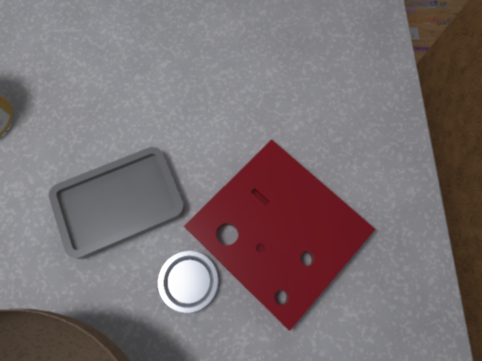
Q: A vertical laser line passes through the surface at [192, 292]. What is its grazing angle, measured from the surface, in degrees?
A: 90 deg
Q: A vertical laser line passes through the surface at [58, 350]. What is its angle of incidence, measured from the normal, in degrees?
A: 41 deg
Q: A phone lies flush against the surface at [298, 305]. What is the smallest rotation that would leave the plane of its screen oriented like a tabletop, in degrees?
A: 0 deg
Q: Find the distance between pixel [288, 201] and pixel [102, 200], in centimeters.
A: 20 centimetres
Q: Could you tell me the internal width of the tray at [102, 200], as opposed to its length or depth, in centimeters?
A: 7 centimetres
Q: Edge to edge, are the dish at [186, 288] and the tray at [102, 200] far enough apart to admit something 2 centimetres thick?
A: Yep
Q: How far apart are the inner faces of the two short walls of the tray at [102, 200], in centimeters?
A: 11 centimetres
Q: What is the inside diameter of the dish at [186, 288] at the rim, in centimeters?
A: 5 centimetres
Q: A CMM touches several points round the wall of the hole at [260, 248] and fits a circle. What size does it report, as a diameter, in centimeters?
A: 1 centimetre
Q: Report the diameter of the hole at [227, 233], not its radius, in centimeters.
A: 2 centimetres
